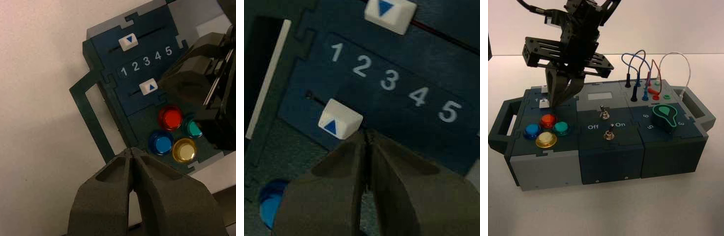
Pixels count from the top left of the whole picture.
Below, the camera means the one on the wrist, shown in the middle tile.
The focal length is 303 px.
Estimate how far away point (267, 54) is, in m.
0.193
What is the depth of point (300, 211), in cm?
7.1
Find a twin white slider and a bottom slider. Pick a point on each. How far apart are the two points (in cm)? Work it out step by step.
Twin white slider: pixel (390, 11), depth ≈ 12.2 cm
Bottom slider: pixel (340, 120), depth ≈ 14.0 cm
Offset in the image plane ≈ 5.0 cm
Depth offset = 14.0 − 12.2 = 1.8 cm
Total distance = √(offset in the image plane² + depth offset²) = √(5.0² + 1.8²) = 5.3 cm
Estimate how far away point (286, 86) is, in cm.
16.5
